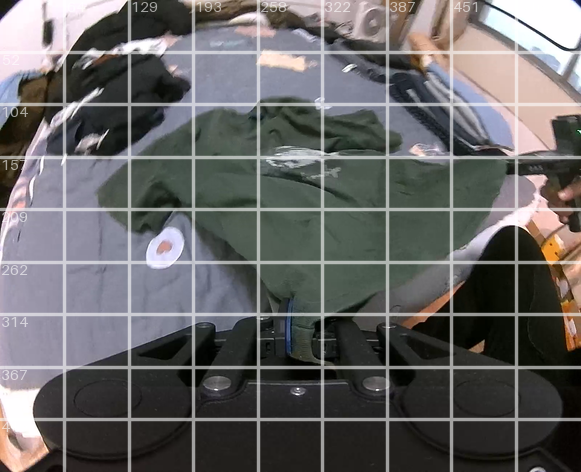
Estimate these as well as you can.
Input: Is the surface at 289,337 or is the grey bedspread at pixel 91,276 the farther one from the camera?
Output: The grey bedspread at pixel 91,276.
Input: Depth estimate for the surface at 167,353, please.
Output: 7.7 centimetres.
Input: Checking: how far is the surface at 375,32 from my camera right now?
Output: 162.5 centimetres.
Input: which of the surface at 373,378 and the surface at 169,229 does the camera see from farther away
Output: The surface at 169,229.
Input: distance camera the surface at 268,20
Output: 125.0 centimetres.
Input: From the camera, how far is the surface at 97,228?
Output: 37.6 centimetres.
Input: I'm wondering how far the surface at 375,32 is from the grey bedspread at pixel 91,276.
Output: 233.4 centimetres.
